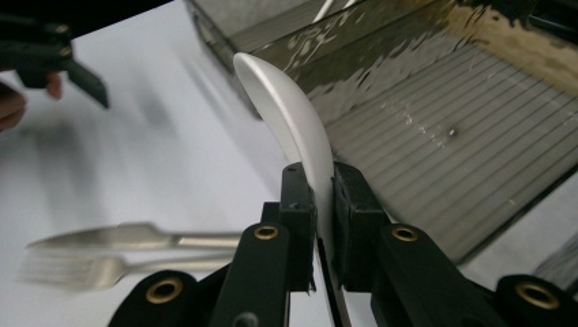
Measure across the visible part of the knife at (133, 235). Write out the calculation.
True size ≈ 1.9 cm
Edge pixels: (133, 224), (133, 248)
Size in the image = 248 - 224 = 24 px
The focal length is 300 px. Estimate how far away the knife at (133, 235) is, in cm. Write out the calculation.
Distance = focal length × true size / size in the image = 300 × 1.9 / 24 = 23.8 cm
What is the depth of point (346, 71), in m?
0.247
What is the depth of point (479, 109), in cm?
26.7
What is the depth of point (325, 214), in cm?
9.0
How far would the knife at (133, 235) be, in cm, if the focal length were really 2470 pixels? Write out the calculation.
Distance = focal length × true size / size in the image = 2470 × 1.9 / 24 = 195.5 cm
